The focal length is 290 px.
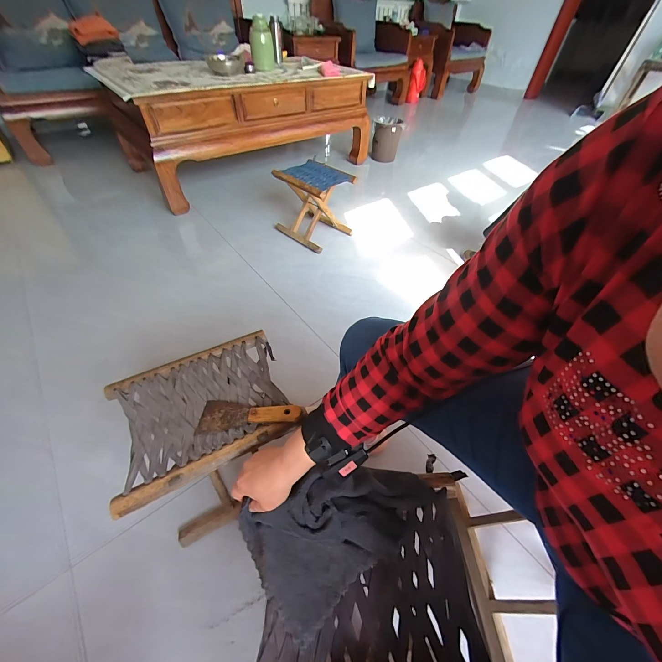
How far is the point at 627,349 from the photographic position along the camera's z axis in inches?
6.60

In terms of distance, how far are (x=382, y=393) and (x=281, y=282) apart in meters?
0.976

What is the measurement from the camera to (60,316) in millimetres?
1112

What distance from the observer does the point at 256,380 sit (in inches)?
23.51

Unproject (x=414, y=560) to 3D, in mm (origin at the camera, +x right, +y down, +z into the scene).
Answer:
(115, 316, 404)

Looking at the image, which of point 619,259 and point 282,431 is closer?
point 619,259

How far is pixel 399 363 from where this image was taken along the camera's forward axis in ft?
1.070

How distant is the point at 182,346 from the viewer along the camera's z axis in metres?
1.122

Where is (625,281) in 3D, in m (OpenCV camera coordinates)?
(0.163, -0.028, 0.162)

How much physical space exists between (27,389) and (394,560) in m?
1.130

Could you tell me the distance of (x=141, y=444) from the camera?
1.604 feet

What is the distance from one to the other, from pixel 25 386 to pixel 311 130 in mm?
1922

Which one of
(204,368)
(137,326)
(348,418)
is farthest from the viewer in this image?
(137,326)

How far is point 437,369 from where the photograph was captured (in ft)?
0.962

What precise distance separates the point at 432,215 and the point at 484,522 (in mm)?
1582

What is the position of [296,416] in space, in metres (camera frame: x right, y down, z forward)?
(-0.060, 0.149, 0.507)

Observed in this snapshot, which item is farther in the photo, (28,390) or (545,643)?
(28,390)

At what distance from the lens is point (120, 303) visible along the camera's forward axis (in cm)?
117.5

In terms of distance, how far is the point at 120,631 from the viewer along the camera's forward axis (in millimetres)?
543

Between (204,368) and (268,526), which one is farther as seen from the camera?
(204,368)

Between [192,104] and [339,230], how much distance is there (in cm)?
106.3

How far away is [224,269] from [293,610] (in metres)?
1.330

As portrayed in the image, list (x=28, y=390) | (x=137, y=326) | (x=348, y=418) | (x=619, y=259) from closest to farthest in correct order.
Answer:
1. (x=619, y=259)
2. (x=348, y=418)
3. (x=28, y=390)
4. (x=137, y=326)
